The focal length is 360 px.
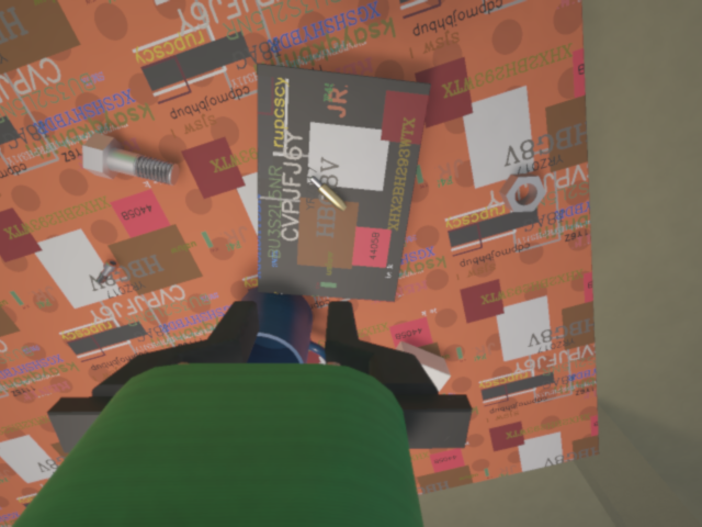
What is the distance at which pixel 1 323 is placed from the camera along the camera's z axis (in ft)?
1.292

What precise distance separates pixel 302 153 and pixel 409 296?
18.8cm

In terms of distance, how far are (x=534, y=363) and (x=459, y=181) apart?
24.7 centimetres

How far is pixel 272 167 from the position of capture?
0.304 m

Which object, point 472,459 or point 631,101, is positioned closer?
point 472,459

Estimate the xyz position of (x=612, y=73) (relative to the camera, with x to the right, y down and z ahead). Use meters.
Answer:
(0.672, -0.488, 0.922)

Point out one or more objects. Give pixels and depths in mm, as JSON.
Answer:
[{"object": "plug", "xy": [329, 193], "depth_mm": 304}, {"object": "box", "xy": [353, 160], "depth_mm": 303}, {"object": "nut", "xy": [531, 195], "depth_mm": 340}, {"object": "bolt", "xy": [115, 160], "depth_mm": 305}]

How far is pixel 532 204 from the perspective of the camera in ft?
1.099

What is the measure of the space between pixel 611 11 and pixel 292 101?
1015mm

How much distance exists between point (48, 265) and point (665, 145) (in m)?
1.375

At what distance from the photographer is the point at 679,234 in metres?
1.104

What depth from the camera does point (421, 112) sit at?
289 mm

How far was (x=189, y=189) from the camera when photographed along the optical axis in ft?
1.116

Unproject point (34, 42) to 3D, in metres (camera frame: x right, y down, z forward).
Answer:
(-0.251, -0.176, 0.291)

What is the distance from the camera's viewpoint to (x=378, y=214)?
0.322 m

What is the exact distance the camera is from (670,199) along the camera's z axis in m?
1.059
